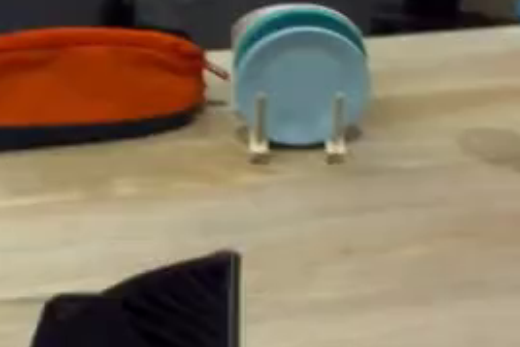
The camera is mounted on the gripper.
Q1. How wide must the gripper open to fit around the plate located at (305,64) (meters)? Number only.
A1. 0.114

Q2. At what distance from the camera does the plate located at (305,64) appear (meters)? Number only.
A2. 0.579

